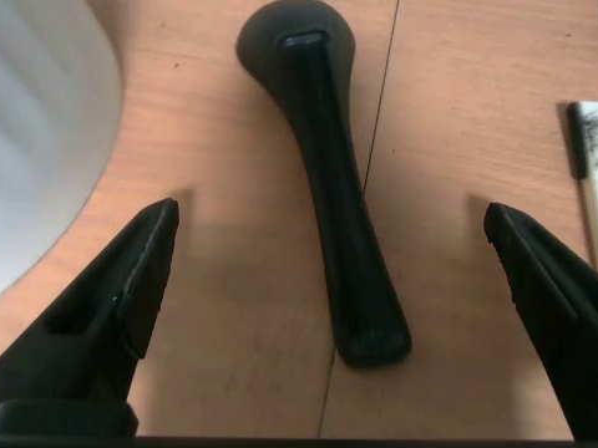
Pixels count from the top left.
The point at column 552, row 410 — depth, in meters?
I'd say 0.111 m.

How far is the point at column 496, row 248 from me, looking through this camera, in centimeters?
12.1 cm.

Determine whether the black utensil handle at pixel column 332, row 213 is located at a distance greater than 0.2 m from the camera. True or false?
false

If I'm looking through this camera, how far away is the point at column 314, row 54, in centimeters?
Roughly 13.4 cm.

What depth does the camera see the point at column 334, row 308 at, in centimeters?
Roughly 11.7 cm from the viewpoint.

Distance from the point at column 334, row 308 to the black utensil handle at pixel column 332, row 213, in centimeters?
About 2.8 cm, straight-line.

